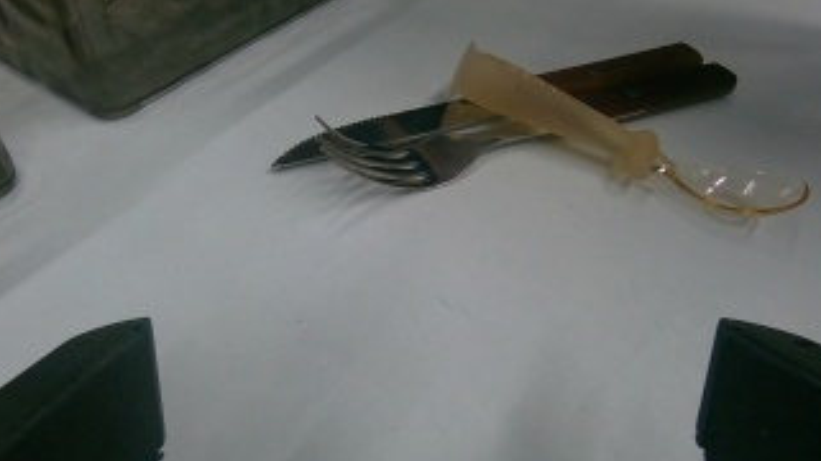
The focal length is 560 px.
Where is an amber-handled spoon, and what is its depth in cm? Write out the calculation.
Pixel: (497, 85)
Endpoints: (455, 75), (787, 210)
Apparent size = sqrt((787 - 455)^2 + (210 - 75)^2) = 358 px
Real size ≈ 13.2 cm
Distance = focal length * real size / apparent size = 560 * 13.2 / 358 = 20.6 cm
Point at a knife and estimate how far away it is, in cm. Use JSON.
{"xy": [648, 83], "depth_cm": 23.3}
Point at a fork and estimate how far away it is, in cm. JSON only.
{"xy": [420, 165], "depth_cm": 19.3}
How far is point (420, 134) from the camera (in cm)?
20.3
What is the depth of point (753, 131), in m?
0.235
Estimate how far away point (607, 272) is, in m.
0.176
